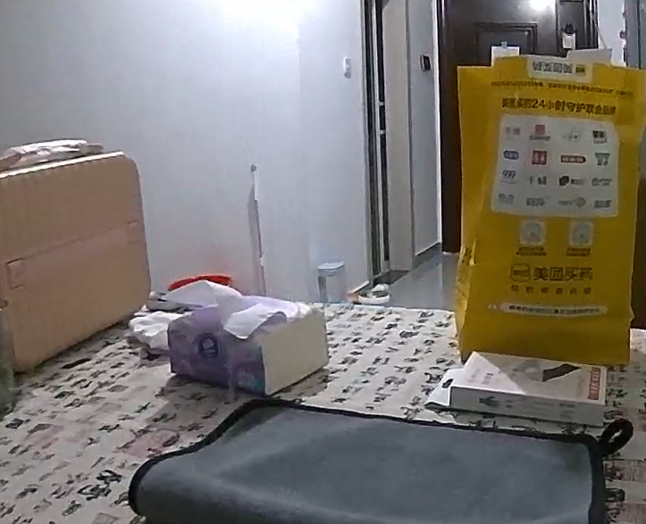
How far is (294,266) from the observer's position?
3.187 meters

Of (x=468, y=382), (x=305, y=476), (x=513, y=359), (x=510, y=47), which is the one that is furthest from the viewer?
(x=510, y=47)

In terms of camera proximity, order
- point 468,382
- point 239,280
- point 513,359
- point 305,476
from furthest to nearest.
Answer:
point 239,280, point 513,359, point 468,382, point 305,476

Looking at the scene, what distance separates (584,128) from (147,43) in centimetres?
310.8

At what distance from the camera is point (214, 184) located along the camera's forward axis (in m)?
3.254

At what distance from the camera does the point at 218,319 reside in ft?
2.029

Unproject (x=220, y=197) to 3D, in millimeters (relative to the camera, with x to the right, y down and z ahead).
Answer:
(-503, -327, 3254)

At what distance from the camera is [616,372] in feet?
2.014

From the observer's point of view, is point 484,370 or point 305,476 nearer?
point 305,476

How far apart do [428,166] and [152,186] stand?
2183 millimetres

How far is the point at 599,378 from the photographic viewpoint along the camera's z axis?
541 millimetres

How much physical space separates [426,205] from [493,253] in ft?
13.918

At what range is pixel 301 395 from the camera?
23.63 inches

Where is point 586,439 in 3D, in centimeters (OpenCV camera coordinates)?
(18.8, 12.2, 43.4)

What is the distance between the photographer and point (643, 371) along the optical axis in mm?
608

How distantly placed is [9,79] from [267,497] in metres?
4.027

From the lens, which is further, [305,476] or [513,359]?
[513,359]

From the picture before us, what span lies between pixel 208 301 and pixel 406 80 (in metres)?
4.052

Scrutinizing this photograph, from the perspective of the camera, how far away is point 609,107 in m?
0.568

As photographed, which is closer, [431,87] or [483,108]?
[483,108]

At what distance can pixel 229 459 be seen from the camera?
44.4 cm

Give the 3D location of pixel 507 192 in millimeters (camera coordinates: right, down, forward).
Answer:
(167, -68, 598)

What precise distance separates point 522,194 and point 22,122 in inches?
148.06
